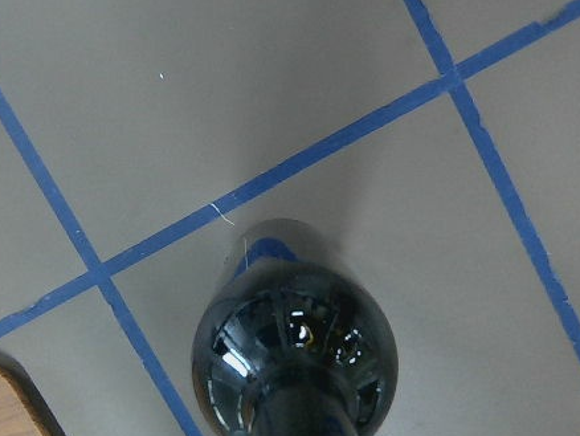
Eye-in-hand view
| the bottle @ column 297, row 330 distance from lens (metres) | 0.202 |
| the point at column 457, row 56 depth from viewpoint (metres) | 0.356 |
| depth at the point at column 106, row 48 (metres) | 0.360 |
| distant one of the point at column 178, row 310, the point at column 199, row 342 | point at column 178, row 310 |
